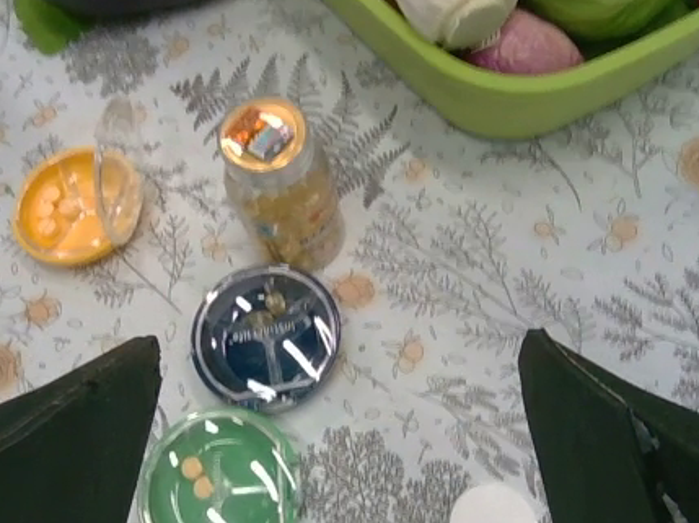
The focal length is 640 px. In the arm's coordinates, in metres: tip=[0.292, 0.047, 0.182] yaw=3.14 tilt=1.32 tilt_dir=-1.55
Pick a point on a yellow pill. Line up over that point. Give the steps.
Yellow pill: at (191, 466)
Spot straight below the gripper: (375, 464)
Error right in the picture ~ -0.085 m
Error up in the picture ~ -0.001 m
Picture right, in the arm's axes = (cos(yaw), sin(yaw)) = (cos(3.14), sin(3.14)) = (-1.000, 0.002)
Picture up, in the arm's axes = (-sin(yaw), cos(yaw)) = (-0.002, -1.000)
Move = error right * picture right + error up * picture up = -0.085 * (-1.000, 0.002) + (-0.001) * (-0.002, -1.000) = (0.085, 0.001) m
New position = tip + move = (0.292, 0.047) + (0.085, 0.001) = (0.377, 0.048) m
Distance to move = sqrt(0.085**2 + 0.001**2) = 0.085 m
Lined up to begin with (within 0.02 m)? 0.085 >= 0.02, so no
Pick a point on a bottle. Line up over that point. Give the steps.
Bottle: at (282, 189)
Spot straight below the gripper: (375, 464)
Error right in the picture ~ -0.033 m
Error up in the picture ~ 0.101 m
Picture right, in the arm's axes = (cos(yaw), sin(yaw)) = (cos(3.14), sin(3.14)) = (-1.000, 0.002)
Picture up, in the arm's axes = (-sin(yaw), cos(yaw)) = (-0.002, -1.000)
Move = error right * picture right + error up * picture up = -0.033 * (-1.000, 0.002) + 0.101 * (-0.002, -1.000) = (0.033, -0.101) m
New position = tip + move = (0.292, 0.047) + (0.033, -0.101) = (0.325, -0.054) m
Distance to move = sqrt(0.033**2 + (-0.101)**2) = 0.106 m
Lined up to begin with (within 0.02 m)? 0.106 >= 0.02, so no
